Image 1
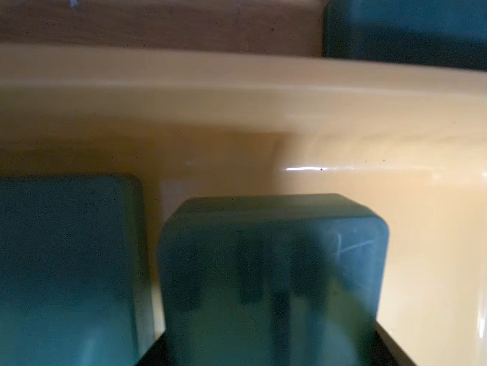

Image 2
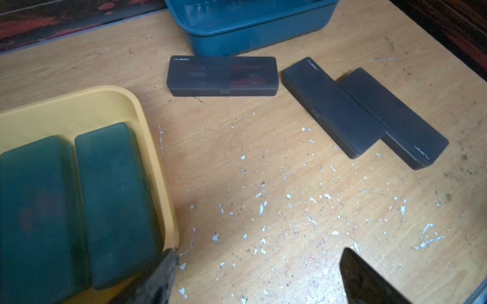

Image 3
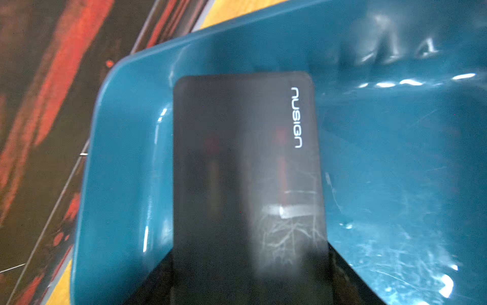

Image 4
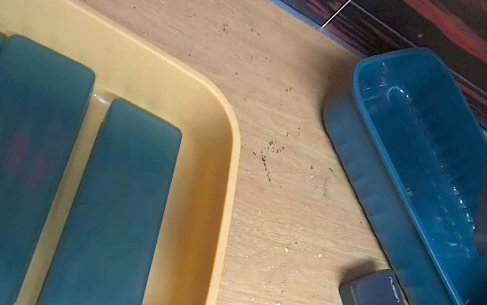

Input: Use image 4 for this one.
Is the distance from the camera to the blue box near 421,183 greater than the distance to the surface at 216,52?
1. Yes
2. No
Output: 1. Yes
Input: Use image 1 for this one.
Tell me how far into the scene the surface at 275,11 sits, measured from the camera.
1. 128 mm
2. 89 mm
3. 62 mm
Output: 1. 128 mm
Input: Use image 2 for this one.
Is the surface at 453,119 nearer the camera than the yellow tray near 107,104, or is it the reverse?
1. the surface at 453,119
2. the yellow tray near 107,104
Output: 2. the yellow tray near 107,104
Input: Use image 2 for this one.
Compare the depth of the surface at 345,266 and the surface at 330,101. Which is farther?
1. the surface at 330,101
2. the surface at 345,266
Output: 1. the surface at 330,101
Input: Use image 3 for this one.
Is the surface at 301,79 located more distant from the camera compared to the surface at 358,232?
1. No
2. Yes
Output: 1. No
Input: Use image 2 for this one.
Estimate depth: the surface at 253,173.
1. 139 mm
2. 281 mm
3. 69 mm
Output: 2. 281 mm
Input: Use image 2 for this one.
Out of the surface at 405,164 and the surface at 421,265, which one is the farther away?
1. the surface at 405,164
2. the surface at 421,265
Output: 1. the surface at 405,164
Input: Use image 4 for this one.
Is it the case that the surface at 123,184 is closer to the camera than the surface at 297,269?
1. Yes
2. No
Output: 1. Yes
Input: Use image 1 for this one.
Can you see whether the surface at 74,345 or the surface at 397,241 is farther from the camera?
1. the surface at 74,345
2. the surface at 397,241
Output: 2. the surface at 397,241
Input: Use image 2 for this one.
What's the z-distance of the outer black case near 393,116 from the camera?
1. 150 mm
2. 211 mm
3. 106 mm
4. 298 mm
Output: 4. 298 mm
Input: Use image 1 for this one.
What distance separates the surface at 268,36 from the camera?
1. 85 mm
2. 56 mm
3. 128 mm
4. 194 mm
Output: 3. 128 mm
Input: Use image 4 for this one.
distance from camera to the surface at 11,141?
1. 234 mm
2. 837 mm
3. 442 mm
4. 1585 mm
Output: 1. 234 mm
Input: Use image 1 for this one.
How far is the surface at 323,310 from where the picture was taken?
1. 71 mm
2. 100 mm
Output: 1. 71 mm
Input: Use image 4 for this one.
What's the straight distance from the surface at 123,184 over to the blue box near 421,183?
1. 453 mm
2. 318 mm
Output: 1. 453 mm
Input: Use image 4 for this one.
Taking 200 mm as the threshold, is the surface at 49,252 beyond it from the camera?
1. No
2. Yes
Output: 2. Yes
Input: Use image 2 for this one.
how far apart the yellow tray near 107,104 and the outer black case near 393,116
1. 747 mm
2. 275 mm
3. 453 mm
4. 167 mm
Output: 3. 453 mm
